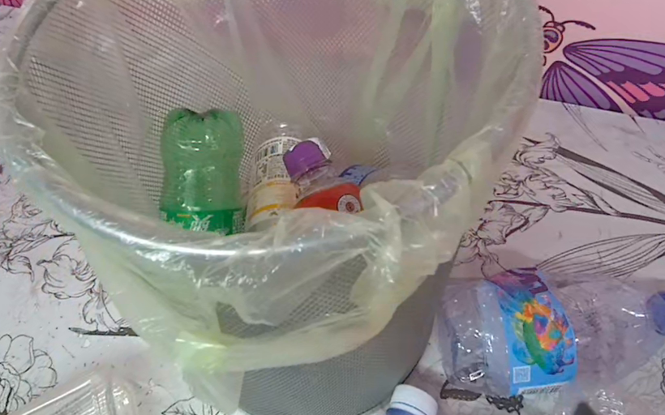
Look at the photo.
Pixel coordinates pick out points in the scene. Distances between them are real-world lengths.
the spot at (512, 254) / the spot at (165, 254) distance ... 39.2 cm.
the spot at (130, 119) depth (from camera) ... 36.0 cm.
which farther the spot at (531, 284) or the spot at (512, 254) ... The spot at (512, 254).
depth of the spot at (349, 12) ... 38.6 cm.
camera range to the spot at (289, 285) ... 18.9 cm.
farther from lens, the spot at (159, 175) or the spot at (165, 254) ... The spot at (159, 175).
